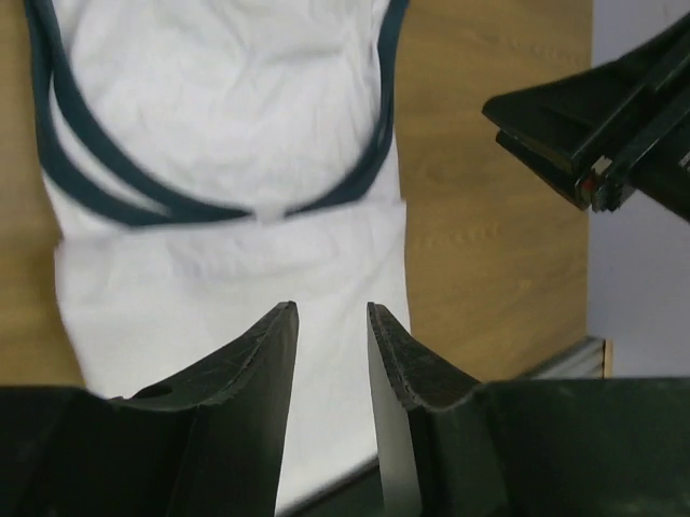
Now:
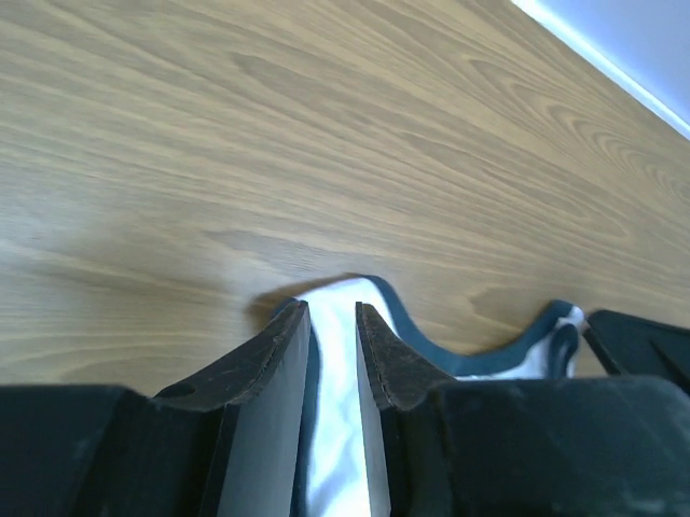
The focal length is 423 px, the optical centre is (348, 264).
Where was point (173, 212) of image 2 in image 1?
out of view
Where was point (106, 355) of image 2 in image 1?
out of view
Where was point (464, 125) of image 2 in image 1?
out of view
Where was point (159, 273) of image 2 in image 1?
out of view
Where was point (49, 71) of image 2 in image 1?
out of view
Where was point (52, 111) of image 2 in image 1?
out of view
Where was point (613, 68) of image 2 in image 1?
out of view
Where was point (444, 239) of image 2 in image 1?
out of view
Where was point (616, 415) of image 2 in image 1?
on the gripper
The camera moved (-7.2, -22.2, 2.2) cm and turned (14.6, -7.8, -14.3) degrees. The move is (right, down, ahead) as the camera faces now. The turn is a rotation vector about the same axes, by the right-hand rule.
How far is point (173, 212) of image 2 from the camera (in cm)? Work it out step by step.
In image 1: out of view, so can't triangulate
Estimated depth: about 20.5 cm
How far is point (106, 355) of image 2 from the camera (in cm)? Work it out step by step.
In image 1: out of view, so can't triangulate
Estimated depth: about 19.1 cm
